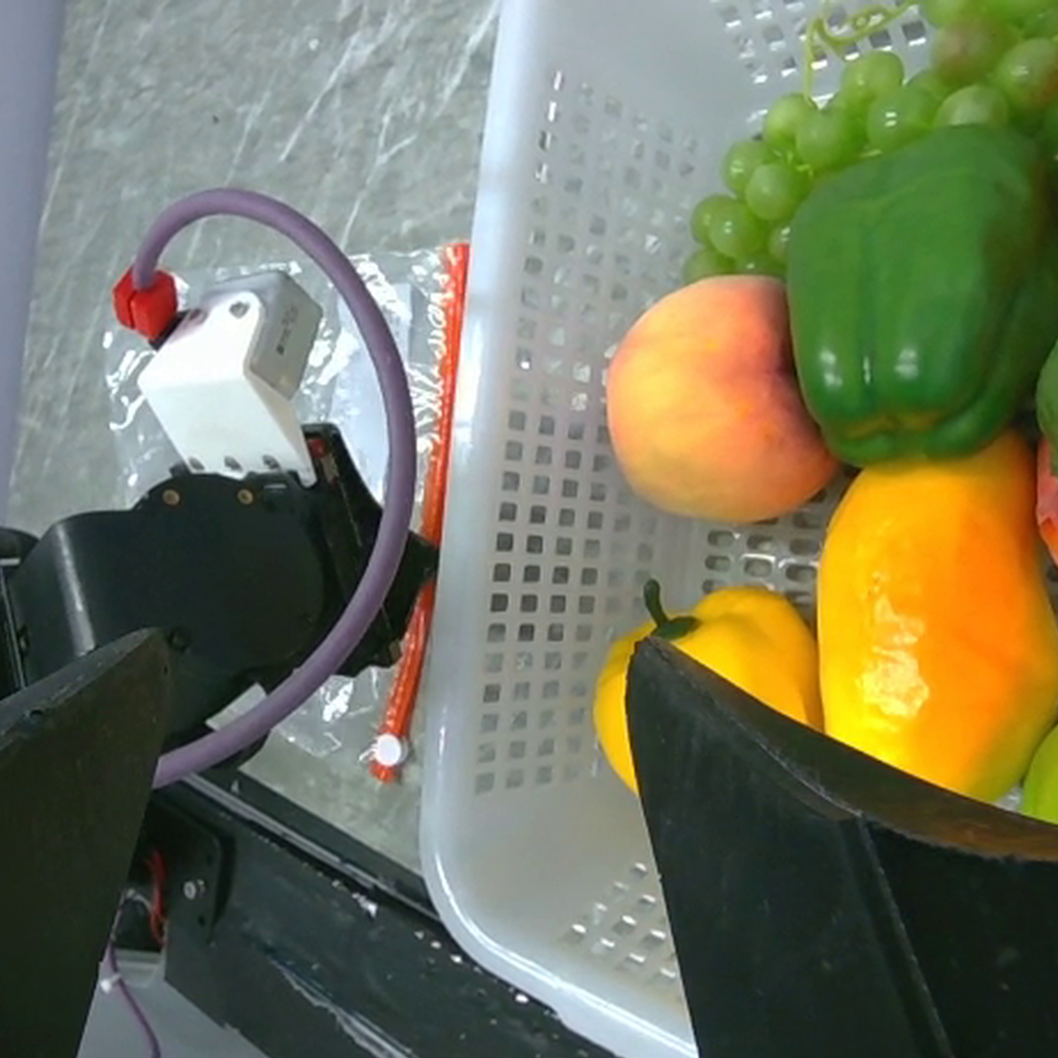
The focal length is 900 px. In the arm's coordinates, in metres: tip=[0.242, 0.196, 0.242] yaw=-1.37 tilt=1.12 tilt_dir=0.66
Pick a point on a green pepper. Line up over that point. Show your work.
Green pepper: pixel (937, 253)
Going straight down, the gripper lands at: (801, 631)
Gap right in the image ≈ 0.051 m
Gap up in the image ≈ 0.097 m
Image right, in the arm's axes = (cos(yaw), sin(yaw)) = (cos(-1.37), sin(-1.37)) = (0.199, -0.980)
Image up, in the arm's axes = (-sin(yaw), cos(yaw)) = (0.980, 0.199)
Move = gap right × image right + gap up × image up = 0.051 × (0.199, -0.980) + 0.097 × (0.980, 0.199) = (0.105, -0.031) m
Goal = tip + move = (0.242, 0.196) + (0.105, -0.031) = (0.347, 0.165) m
Length of the move = √(0.105² + (-0.031)²) = 0.109 m
Lined up already (within 0.02 m)? 0.109 ≥ 0.02, so no
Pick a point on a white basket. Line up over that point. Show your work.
White basket: pixel (621, 101)
Going straight down, the gripper lands at: (801, 631)
Gap right in the image ≈ -0.049 m
Gap up in the image ≈ 0.184 m
Image right, in the arm's axes = (cos(yaw), sin(yaw)) = (cos(-1.37), sin(-1.37)) = (0.199, -0.980)
Image up, in the arm's axes = (-sin(yaw), cos(yaw)) = (0.980, 0.199)
Move = gap right × image right + gap up × image up = -0.049 × (0.199, -0.980) + 0.184 × (0.980, 0.199) = (0.171, 0.085) m
Goal = tip + move = (0.242, 0.196) + (0.171, 0.085) = (0.413, 0.281) m
Length of the move = √(0.171² + 0.085²) = 0.191 m
Lined up already (within 0.02 m)? 0.191 ≥ 0.02, so no
